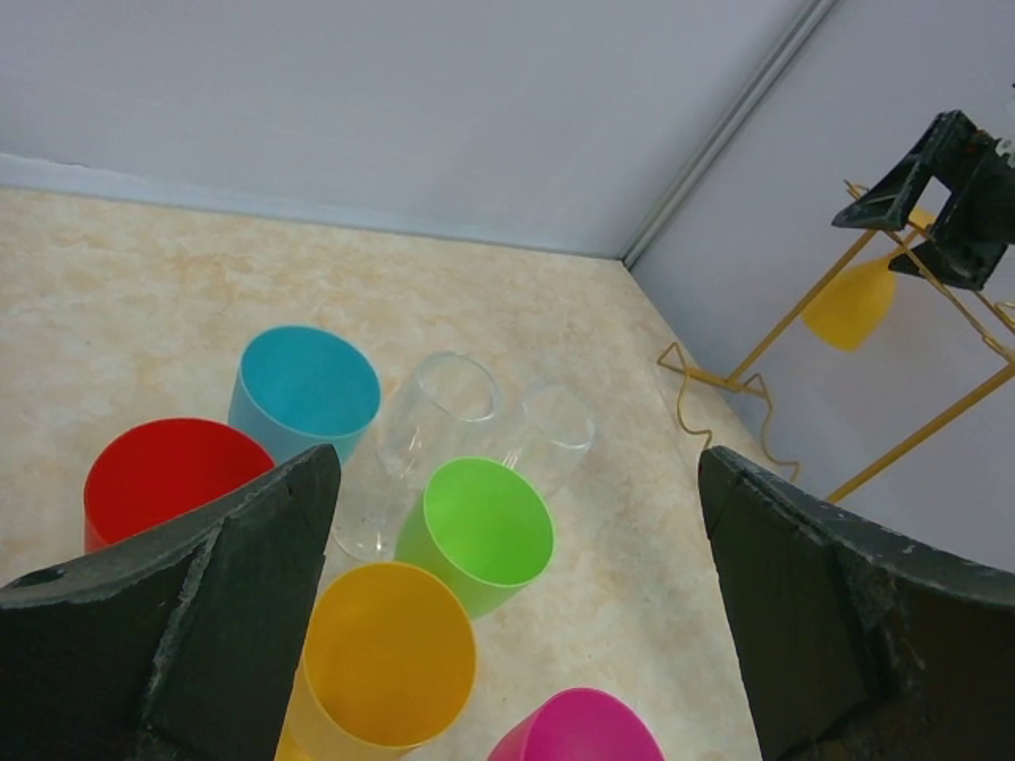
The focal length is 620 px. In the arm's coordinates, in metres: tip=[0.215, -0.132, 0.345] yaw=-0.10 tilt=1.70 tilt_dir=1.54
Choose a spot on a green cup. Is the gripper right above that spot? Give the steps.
Green cup: pixel (478, 530)
Where the gripper would land: (325, 722)
Error right in the image ≈ 0.075 m
Error up in the image ≈ 0.141 m
Image right, in the arm's axes = (cos(yaw), sin(yaw)) = (cos(-0.10), sin(-0.10)) = (0.995, -0.100)
Image up, in the arm's axes = (-sin(yaw), cos(yaw)) = (0.100, 0.995)
Move = error right × image right + error up × image up = 0.075 × (0.995, -0.100) + 0.141 × (0.100, 0.995) = (0.089, 0.133) m
Goal = tip + move = (0.215, -0.132) + (0.089, 0.133) = (0.304, 0.001) m
Length of the move = √(0.089² + 0.133²) = 0.160 m
Lined up (within 0.02 m)? 0.160 ≥ 0.02, so no
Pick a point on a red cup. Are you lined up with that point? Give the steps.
Red cup: pixel (164, 468)
Where the gripper would land: (325, 722)
Error right in the image ≈ -0.107 m
Error up in the image ≈ 0.101 m
Image right, in the arm's axes = (cos(yaw), sin(yaw)) = (cos(-0.10), sin(-0.10)) = (0.995, -0.100)
Image up, in the arm's axes = (-sin(yaw), cos(yaw)) = (0.100, 0.995)
Move = error right × image right + error up × image up = -0.107 × (0.995, -0.100) + 0.101 × (0.100, 0.995) = (-0.096, 0.111) m
Goal = tip + move = (0.215, -0.132) + (-0.096, 0.111) = (0.119, -0.021) m
Length of the move = √((-0.096)² + 0.111²) = 0.147 m
Lined up (within 0.02 m)? 0.147 ≥ 0.02, so no
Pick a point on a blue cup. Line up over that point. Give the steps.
Blue cup: pixel (308, 387)
Where the gripper would land: (325, 722)
Error right in the image ≈ -0.056 m
Error up in the image ≈ 0.202 m
Image right, in the arm's axes = (cos(yaw), sin(yaw)) = (cos(-0.10), sin(-0.10)) = (0.995, -0.100)
Image up, in the arm's axes = (-sin(yaw), cos(yaw)) = (0.100, 0.995)
Move = error right × image right + error up × image up = -0.056 × (0.995, -0.100) + 0.202 × (0.100, 0.995) = (-0.036, 0.207) m
Goal = tip + move = (0.215, -0.132) + (-0.036, 0.207) = (0.179, 0.075) m
Length of the move = √((-0.036)² + 0.207²) = 0.210 m
Lined up before moving (within 0.02 m)? 0.210 ≥ 0.02, so no
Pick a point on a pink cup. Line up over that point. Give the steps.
Pink cup: pixel (582, 722)
Where the gripper would land: (325, 722)
Error right in the image ≈ 0.132 m
Error up in the image ≈ 0.024 m
Image right, in the arm's axes = (cos(yaw), sin(yaw)) = (cos(-0.10), sin(-0.10)) = (0.995, -0.100)
Image up, in the arm's axes = (-sin(yaw), cos(yaw)) = (0.100, 0.995)
Move = error right × image right + error up × image up = 0.132 × (0.995, -0.100) + 0.024 × (0.100, 0.995) = (0.134, 0.011) m
Goal = tip + move = (0.215, -0.132) + (0.134, 0.011) = (0.349, -0.121) m
Length of the move = √(0.134² + 0.011²) = 0.134 m
Lined up before moving (within 0.02 m)? 0.134 ≥ 0.02, so no
